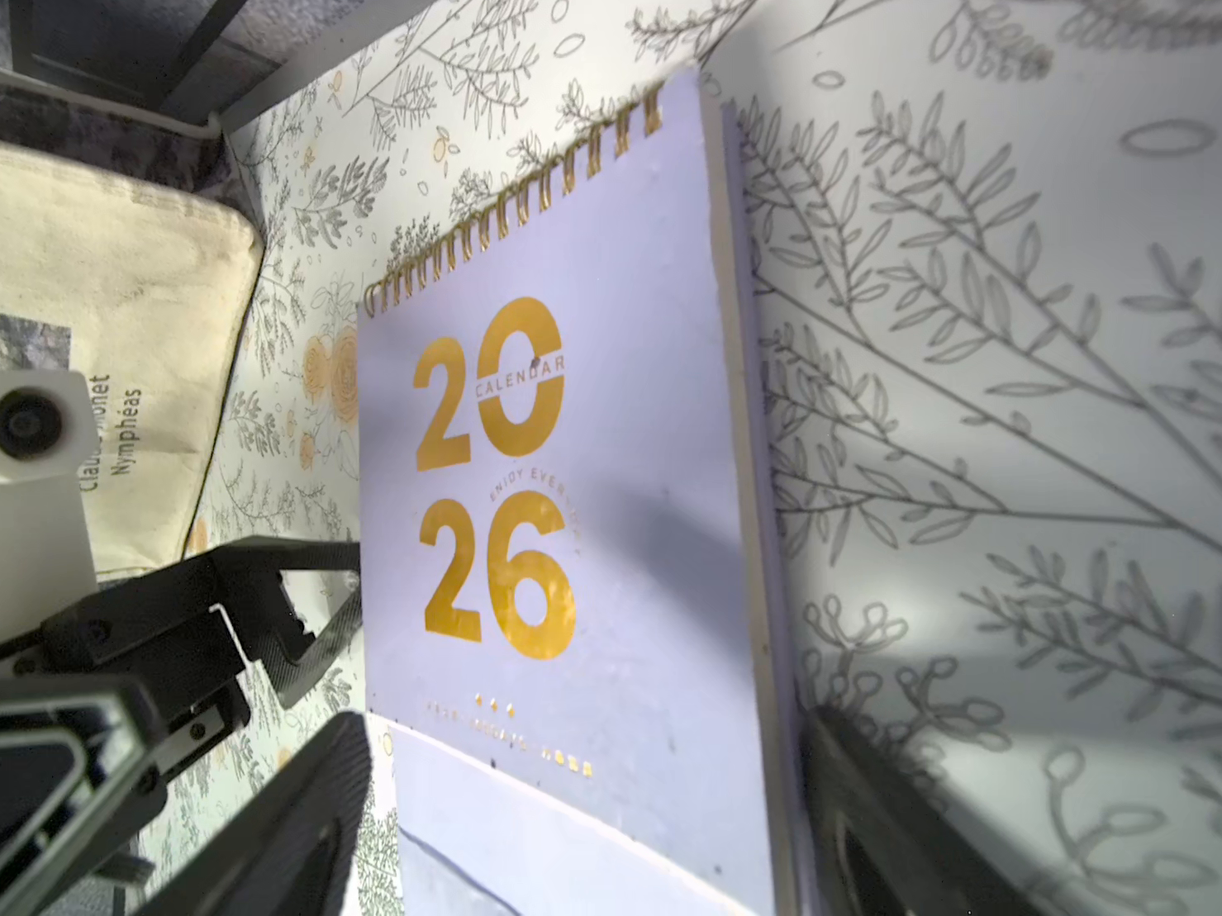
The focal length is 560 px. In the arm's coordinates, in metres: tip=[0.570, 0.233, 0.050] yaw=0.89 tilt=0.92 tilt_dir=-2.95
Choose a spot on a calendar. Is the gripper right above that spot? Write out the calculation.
Calendar: at (549, 481)
Going straight down, the gripper lands at: (640, 712)
Gap right in the picture ≈ -0.026 m
Gap up in the picture ≈ 0.041 m
Picture right, in the arm's axes = (cos(yaw), sin(yaw)) = (cos(0.89), sin(0.89)) = (0.629, 0.777)
Picture up, in the arm's axes = (-sin(yaw), cos(yaw)) = (-0.777, 0.629)
Move = gap right · picture right + gap up · picture up = -0.026 · (0.629, 0.777) + 0.041 · (-0.777, 0.629) = (-0.048, 0.006) m
New position = tip + move = (0.570, 0.233) + (-0.048, 0.006) = (0.522, 0.239) m
Distance to move = √((-0.048)² + 0.006²) = 0.048 m
Lined up (within 0.02 m)? 0.048 ≥ 0.02, so no
